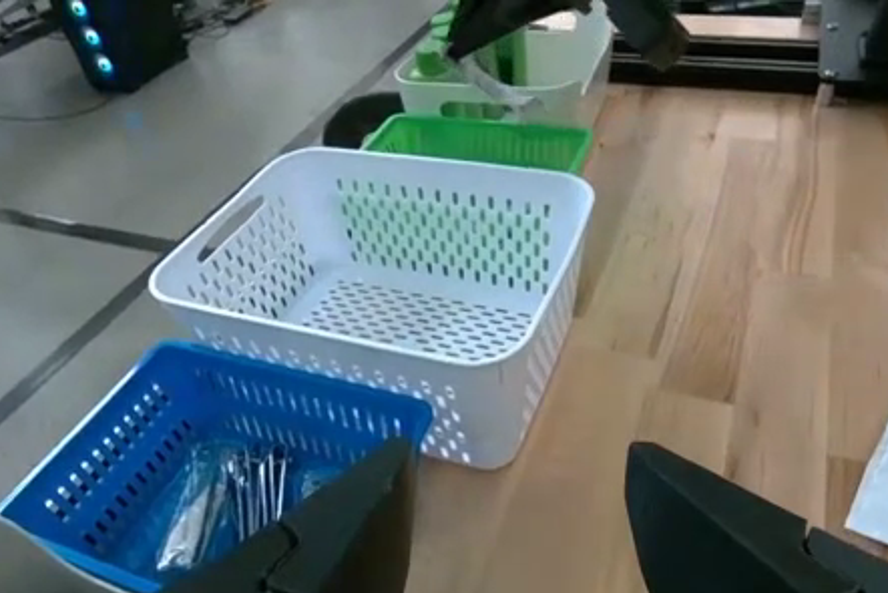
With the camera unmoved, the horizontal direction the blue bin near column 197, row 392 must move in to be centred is right.
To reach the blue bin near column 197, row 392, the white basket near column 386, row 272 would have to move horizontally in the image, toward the left.
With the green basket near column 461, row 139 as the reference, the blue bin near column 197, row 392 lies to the left in the picture.
